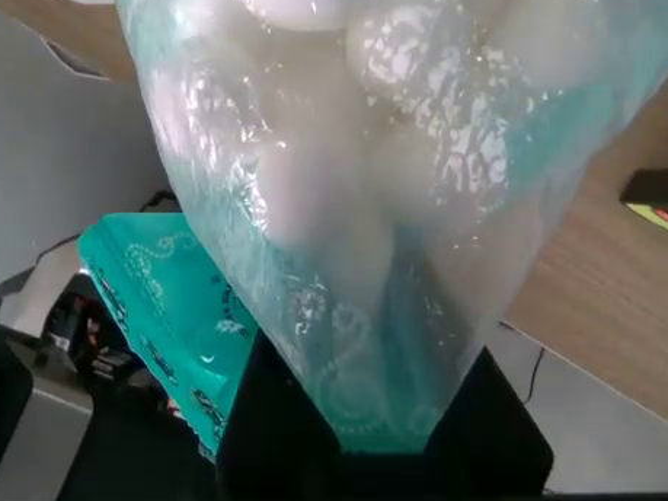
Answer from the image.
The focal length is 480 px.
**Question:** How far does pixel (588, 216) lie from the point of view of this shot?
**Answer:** 458 mm.

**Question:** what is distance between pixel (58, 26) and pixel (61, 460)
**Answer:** 375 mm.

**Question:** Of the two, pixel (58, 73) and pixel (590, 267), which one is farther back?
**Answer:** Pixel (58, 73).

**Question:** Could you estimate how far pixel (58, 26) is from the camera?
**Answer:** 423 mm.

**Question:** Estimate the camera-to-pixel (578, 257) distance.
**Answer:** 462 mm.

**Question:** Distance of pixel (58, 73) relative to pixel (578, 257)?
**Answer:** 1163 mm.

